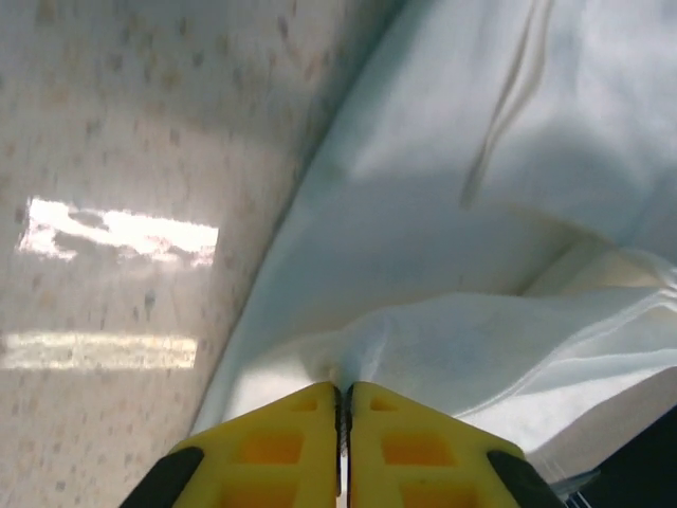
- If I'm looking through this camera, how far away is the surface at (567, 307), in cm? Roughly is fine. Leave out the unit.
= 19
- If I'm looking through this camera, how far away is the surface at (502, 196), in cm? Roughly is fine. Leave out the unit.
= 15
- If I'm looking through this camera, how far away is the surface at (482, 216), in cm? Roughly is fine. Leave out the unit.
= 15
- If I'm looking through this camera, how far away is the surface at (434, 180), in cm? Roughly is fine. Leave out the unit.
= 14
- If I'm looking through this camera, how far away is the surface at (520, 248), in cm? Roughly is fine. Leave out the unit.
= 18
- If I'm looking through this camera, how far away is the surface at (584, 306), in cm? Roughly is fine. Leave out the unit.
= 19
